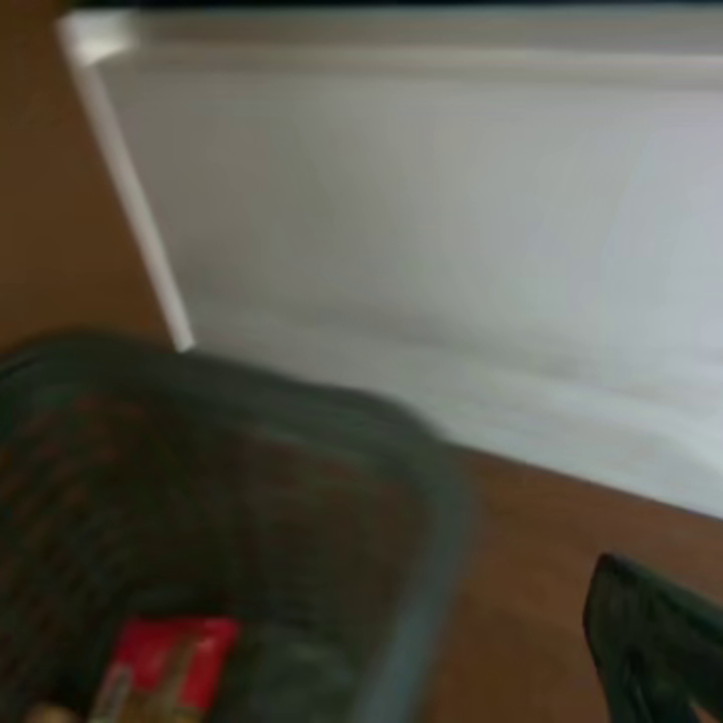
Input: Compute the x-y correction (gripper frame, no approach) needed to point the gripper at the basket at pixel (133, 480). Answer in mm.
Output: 107 mm to the left, 231 mm down
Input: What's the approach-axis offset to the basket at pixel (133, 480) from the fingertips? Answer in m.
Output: approx. 0.341 m
